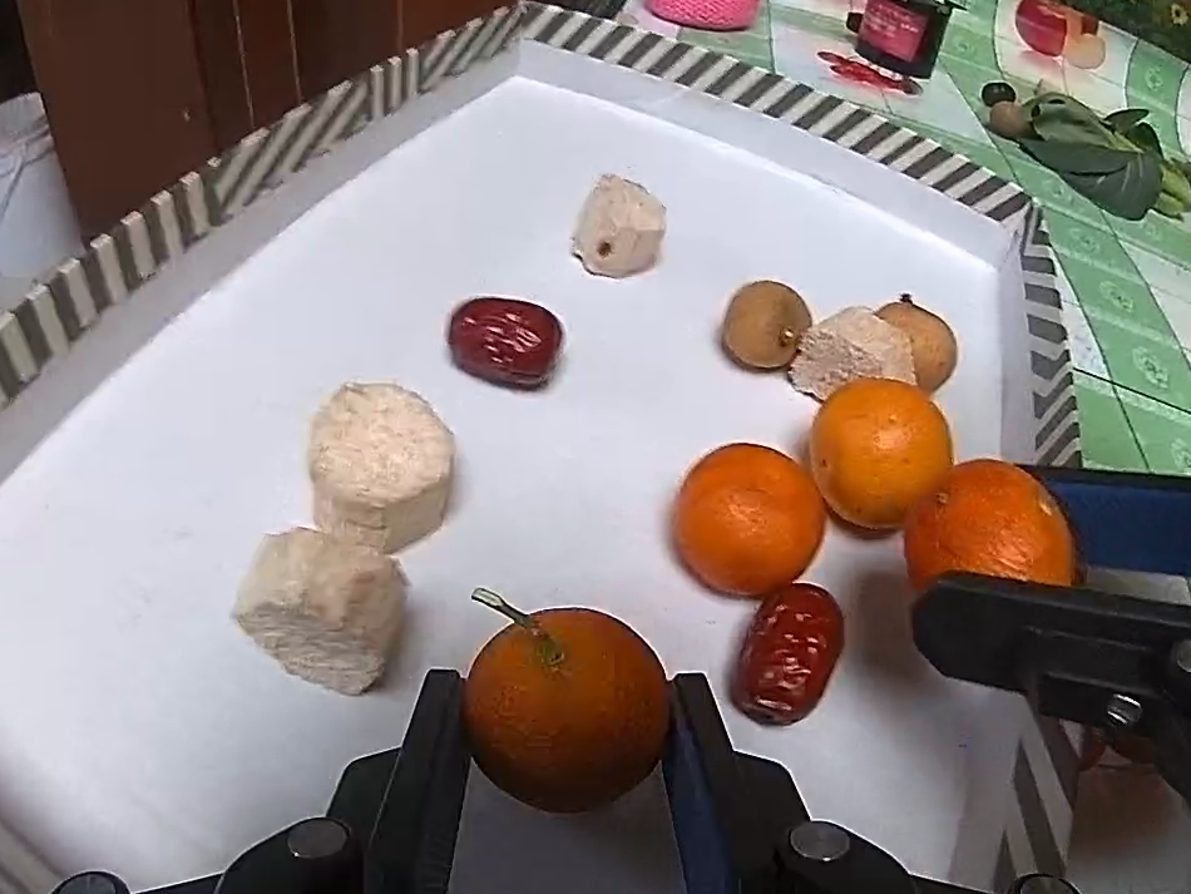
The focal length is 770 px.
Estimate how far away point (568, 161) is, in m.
0.256
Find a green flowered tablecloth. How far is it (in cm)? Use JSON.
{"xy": [1172, 321], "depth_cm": 26.8}
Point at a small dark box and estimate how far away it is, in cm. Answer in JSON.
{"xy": [897, 23], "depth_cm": 39.4}
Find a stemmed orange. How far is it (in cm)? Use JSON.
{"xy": [558, 749], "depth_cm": 10.1}
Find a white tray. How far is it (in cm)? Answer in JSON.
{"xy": [371, 84], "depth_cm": 20.9}
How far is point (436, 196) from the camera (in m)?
0.231
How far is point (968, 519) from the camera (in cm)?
11.3
